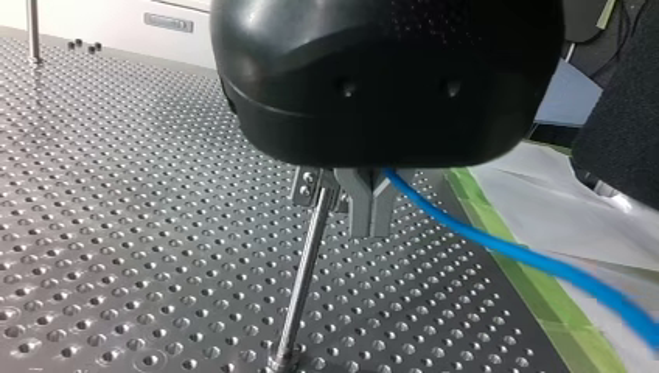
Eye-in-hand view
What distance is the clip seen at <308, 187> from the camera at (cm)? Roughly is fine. about 22 centimetres
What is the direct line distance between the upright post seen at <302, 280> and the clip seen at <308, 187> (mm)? about 54 millimetres
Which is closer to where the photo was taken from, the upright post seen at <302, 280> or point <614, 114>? the upright post seen at <302, 280>
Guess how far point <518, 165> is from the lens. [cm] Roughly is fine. about 74 centimetres
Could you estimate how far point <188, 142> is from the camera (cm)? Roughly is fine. about 51 centimetres
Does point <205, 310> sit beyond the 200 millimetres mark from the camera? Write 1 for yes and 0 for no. 1
